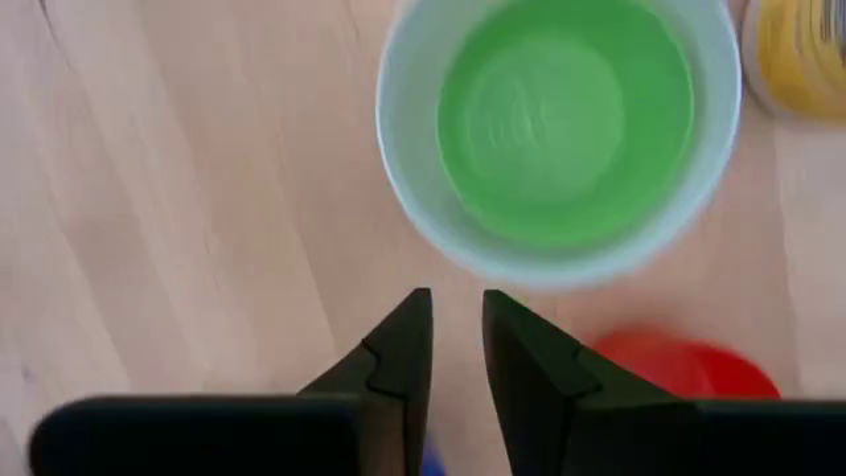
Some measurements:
[request] Relative to the white bowl at x=423, y=198, is the gripper on the right or the left in this photo?
[reply] right
[request] Given that the white bowl at x=423, y=198 won't move, must the green bowl at x=566, y=118 go left or right to reach it?
[reply] left
[request] Would going 5.1 centimeters forward leave the gripper's fingertips short of the white bowl at x=423, y=198?
[reply] Yes
[request] On the screen, to get to the white bowl at x=423, y=198, which vertical direction does the green bowl at x=566, y=118 need to take?
[reply] down
[request] If the gripper were moved 7 centimeters forward, would its fingertips stop short of the green bowl at x=566, y=118?
[reply] Yes
